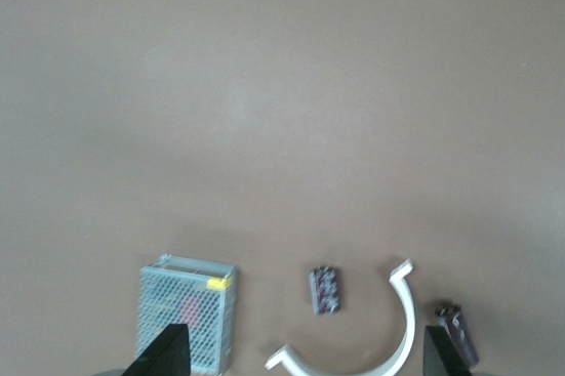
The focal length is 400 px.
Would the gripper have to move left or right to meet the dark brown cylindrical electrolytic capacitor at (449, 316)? right
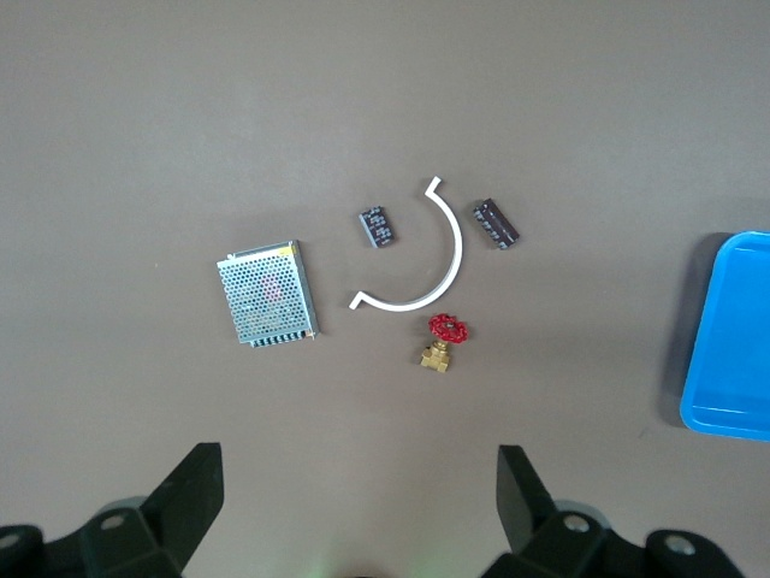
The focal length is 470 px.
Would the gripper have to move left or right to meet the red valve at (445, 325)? right
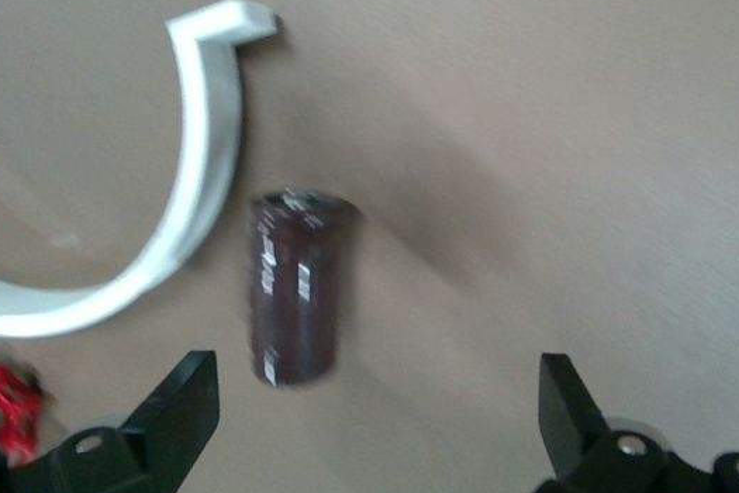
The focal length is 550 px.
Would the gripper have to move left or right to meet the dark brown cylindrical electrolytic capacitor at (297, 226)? left
